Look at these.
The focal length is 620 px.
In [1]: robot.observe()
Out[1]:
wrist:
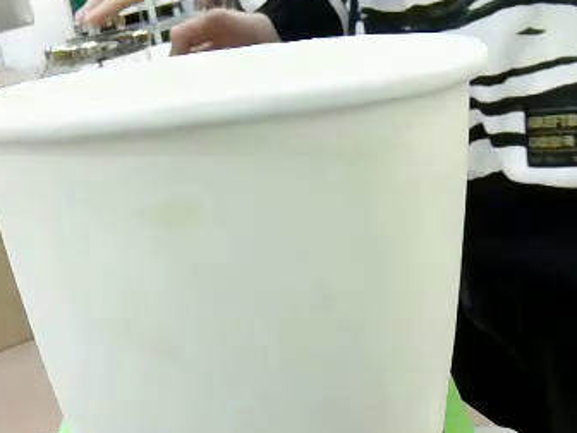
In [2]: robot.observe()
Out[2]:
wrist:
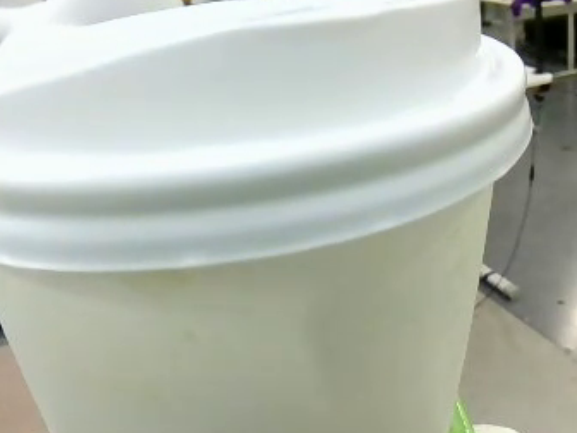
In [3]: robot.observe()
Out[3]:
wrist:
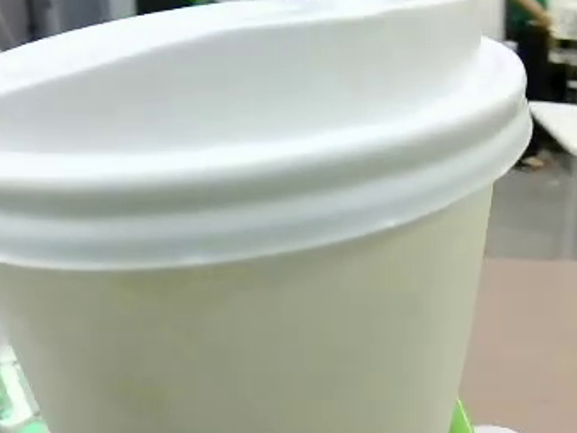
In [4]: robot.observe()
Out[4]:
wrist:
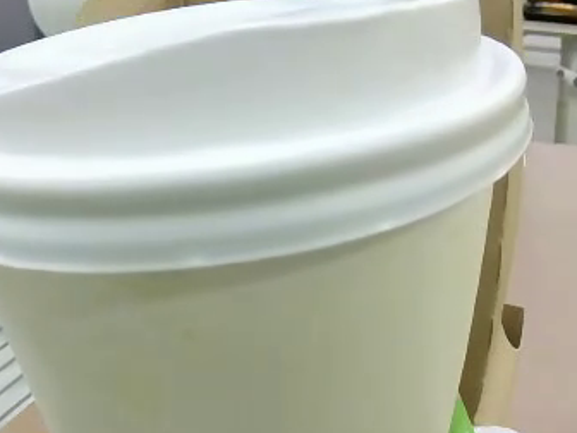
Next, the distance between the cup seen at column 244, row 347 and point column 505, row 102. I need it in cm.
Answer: 3.9 centimetres.
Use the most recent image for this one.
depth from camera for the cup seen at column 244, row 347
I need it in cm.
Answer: 6.4 centimetres.
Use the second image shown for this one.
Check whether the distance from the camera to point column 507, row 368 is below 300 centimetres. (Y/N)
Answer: Y.
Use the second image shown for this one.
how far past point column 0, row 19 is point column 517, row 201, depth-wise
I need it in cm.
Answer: 264.3 centimetres.
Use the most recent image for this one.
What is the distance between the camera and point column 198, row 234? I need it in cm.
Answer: 5.6 centimetres.
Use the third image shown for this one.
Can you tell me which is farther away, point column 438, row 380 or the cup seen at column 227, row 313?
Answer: Point column 438, row 380.
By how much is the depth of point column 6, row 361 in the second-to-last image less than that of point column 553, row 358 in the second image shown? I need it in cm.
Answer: 127.8 centimetres.
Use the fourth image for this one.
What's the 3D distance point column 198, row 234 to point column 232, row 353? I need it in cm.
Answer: 1.5 centimetres.
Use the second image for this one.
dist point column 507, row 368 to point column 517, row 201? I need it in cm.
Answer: 139.7 centimetres.
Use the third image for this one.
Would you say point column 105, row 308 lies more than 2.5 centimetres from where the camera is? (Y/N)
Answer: Y.
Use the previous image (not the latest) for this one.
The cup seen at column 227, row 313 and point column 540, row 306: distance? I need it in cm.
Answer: 72.5 centimetres.
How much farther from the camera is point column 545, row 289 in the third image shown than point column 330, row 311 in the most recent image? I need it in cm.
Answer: 68.4 centimetres.
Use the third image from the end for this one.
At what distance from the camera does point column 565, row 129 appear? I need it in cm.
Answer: 399.3 centimetres.
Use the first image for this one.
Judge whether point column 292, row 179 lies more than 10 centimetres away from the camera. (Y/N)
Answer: N.
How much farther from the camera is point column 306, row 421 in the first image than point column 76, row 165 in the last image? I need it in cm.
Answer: 2.2 centimetres.
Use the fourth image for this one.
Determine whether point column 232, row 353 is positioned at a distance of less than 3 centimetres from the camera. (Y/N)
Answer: N.
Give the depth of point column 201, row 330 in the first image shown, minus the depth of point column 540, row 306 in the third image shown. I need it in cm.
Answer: -63.8 centimetres.
